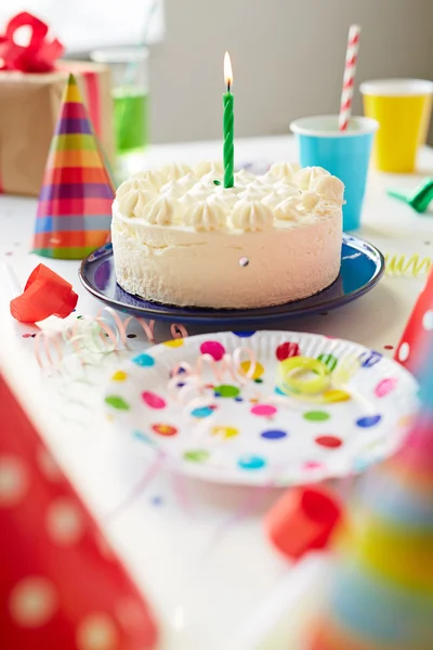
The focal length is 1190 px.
From this vantage point, how far off is the striped party hat near x=73, y=187?
Options: 690mm | 397mm | 1201mm | 228mm
-> 1201mm
the camera and the green striped candle near x=228, y=126 less than 500mm apart?
Options: No | Yes
-> No
what depth is the surface at x=302, y=290 at
Options: 1011mm | 287mm | 539mm
-> 1011mm
What's the camera depth reading for the blue cake plate near x=328, y=299?
Options: 993mm | 1514mm
-> 993mm
Need depth of the birthday cake from the camera.
Options: 481mm | 972mm
-> 972mm
